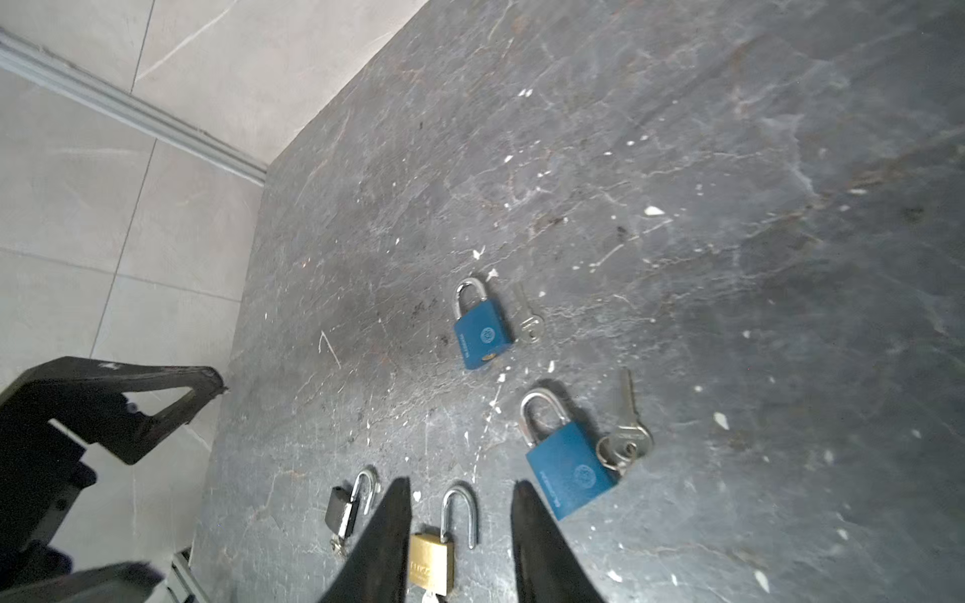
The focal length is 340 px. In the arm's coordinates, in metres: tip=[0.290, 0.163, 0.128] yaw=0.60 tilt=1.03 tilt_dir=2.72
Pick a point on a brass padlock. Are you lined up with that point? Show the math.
Brass padlock: pixel (430, 561)
Going straight down, the gripper lands at: (595, 465)
Error right in the picture: about -0.120 m
Error up in the picture: about -0.061 m
Picture right, in the arm's axes = (cos(yaw), sin(yaw)) = (cos(0.60), sin(0.60)) = (0.825, 0.565)
Picture up, in the arm's axes = (-sin(yaw), cos(yaw)) = (-0.565, 0.825)
Move = error right * picture right + error up * picture up = -0.120 * (0.825, 0.565) + (-0.061) * (-0.565, 0.825) = (-0.065, -0.118) m
Goal = tip + move = (0.290, 0.163) + (-0.065, -0.118) = (0.225, 0.045) m
Distance to move = sqrt((-0.065)^2 + (-0.118)^2) = 0.135 m
Lined up (within 0.02 m)? 0.135 >= 0.02, so no
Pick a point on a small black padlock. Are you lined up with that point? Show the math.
Small black padlock: pixel (342, 509)
Going straight down, the gripper lands at: (595, 465)
Error right in the picture: about -0.228 m
Error up in the picture: about -0.043 m
Picture right, in the arm's axes = (cos(yaw), sin(yaw)) = (cos(0.60), sin(0.60)) = (0.825, 0.565)
Picture up, in the arm's axes = (-sin(yaw), cos(yaw)) = (-0.565, 0.825)
Move = error right * picture right + error up * picture up = -0.228 * (0.825, 0.565) + (-0.043) * (-0.565, 0.825) = (-0.164, -0.164) m
Goal = tip + move = (0.290, 0.163) + (-0.164, -0.164) = (0.126, -0.001) m
Distance to move = sqrt((-0.164)^2 + (-0.164)^2) = 0.232 m
Lined up (within 0.02 m)? 0.232 >= 0.02, so no
